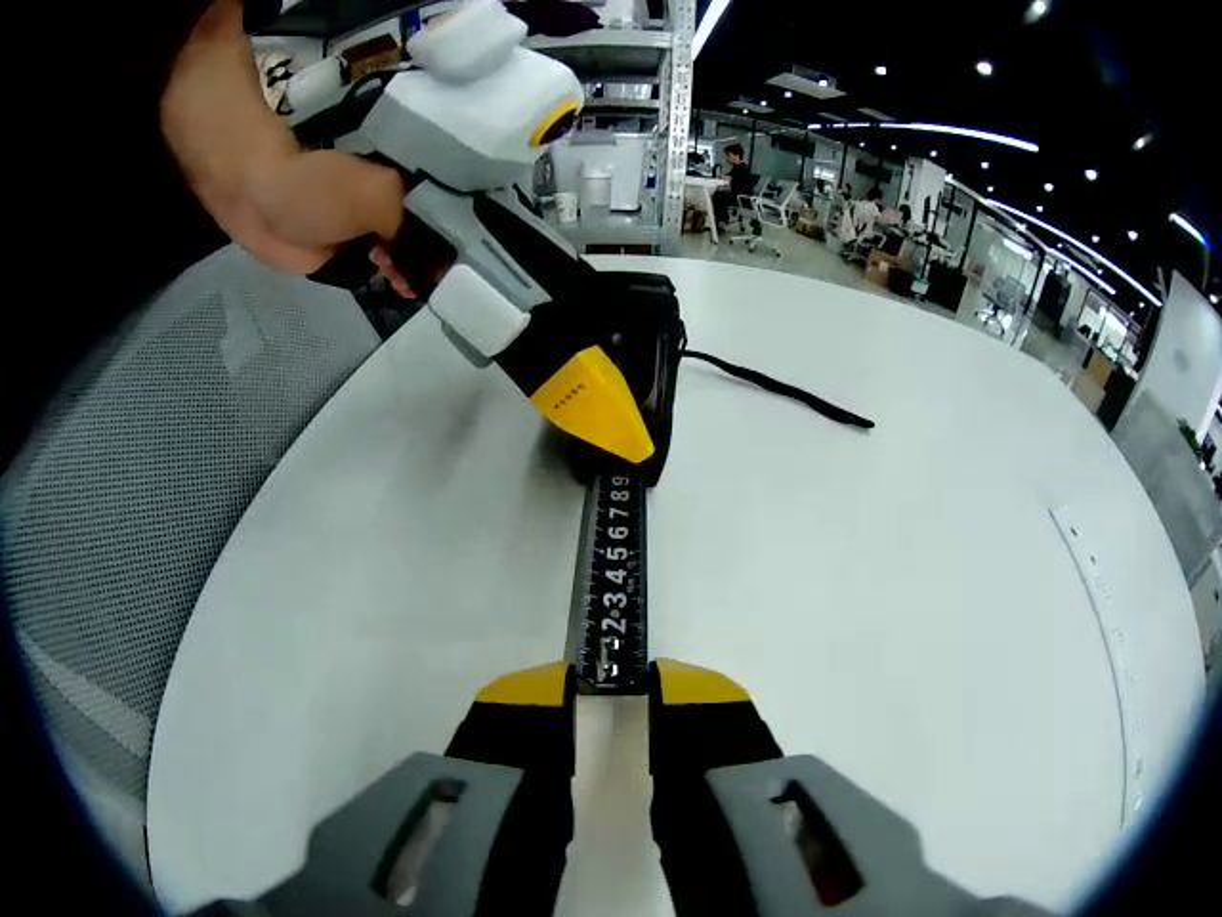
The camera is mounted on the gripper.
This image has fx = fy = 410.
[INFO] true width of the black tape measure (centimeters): 2.5
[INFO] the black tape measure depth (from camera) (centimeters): 14.2
